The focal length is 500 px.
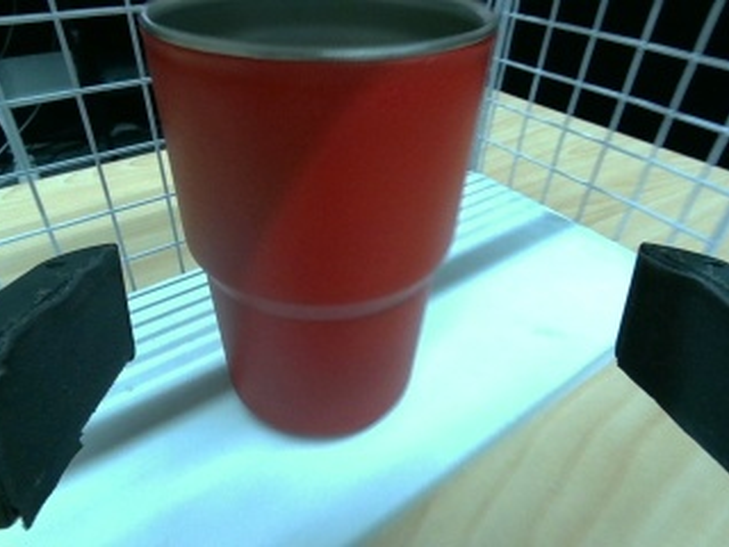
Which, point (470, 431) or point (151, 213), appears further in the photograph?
point (151, 213)

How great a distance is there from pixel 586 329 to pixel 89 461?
0.697ft

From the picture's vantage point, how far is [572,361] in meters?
0.217

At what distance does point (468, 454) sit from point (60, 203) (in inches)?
12.01

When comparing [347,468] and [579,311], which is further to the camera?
[579,311]

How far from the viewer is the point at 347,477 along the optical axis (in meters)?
0.167

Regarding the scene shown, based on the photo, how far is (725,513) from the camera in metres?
0.180

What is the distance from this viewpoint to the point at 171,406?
183 millimetres

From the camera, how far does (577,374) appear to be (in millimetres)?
215

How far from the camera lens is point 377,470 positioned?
0.556ft

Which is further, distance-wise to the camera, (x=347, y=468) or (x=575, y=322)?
(x=575, y=322)

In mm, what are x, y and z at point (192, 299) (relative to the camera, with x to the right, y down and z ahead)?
(-82, 12, 231)

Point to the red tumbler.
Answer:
[317,217]

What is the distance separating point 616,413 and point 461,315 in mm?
75

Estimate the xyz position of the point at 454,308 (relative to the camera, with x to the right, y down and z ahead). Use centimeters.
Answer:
(4.2, 1.7, 23.7)

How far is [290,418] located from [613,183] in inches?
12.53

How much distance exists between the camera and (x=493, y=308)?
24.0cm

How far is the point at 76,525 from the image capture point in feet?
0.483
